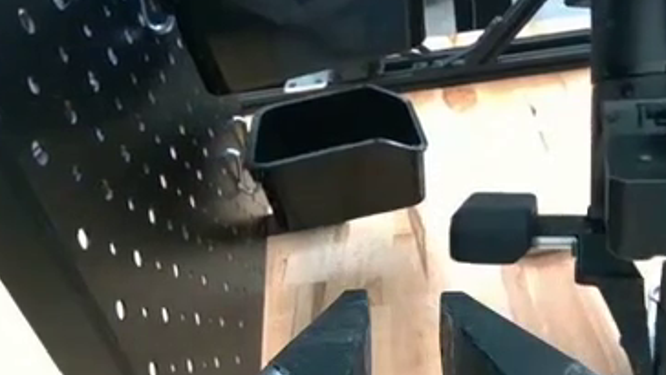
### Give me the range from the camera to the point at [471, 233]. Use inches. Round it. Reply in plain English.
The point at [471, 233] is at a depth of 11 inches.

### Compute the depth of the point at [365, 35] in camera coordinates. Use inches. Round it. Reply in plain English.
In camera coordinates, the point at [365, 35] has a depth of 10 inches.

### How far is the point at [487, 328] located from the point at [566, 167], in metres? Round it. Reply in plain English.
The distance of the point at [487, 328] from the point at [566, 167] is about 0.41 metres.

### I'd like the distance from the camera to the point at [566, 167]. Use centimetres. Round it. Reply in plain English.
The camera is separated from the point at [566, 167] by 46 centimetres.

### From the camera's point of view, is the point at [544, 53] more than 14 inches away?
yep

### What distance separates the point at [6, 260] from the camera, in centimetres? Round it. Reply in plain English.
The depth of the point at [6, 260] is 15 centimetres.

